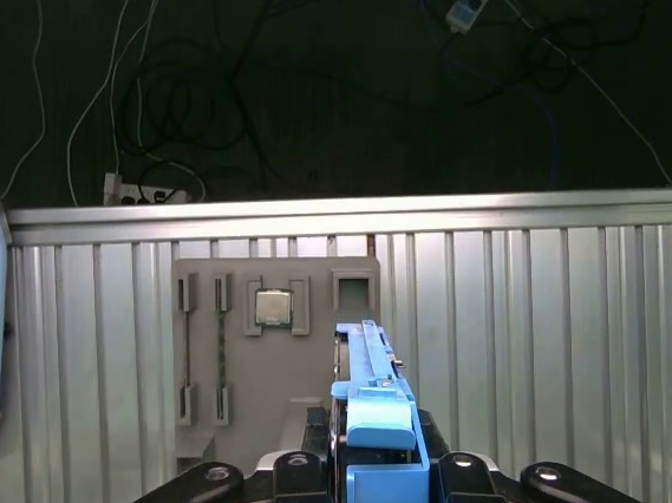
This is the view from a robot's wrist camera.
Is the disk at (366, 364) out past 3in from the camera? Reply YES or NO. YES
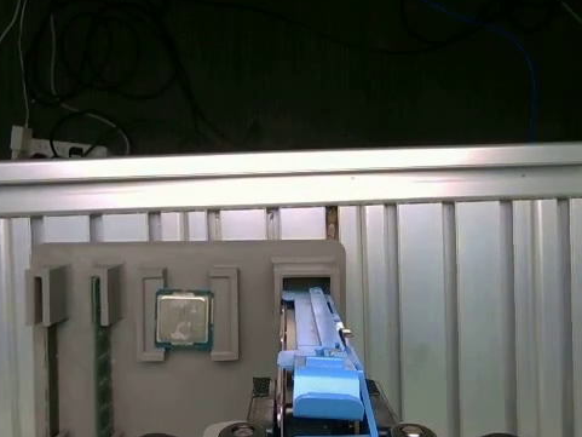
Is the disk at (315, 333) out past 11in from the camera? Reply YES or NO. NO
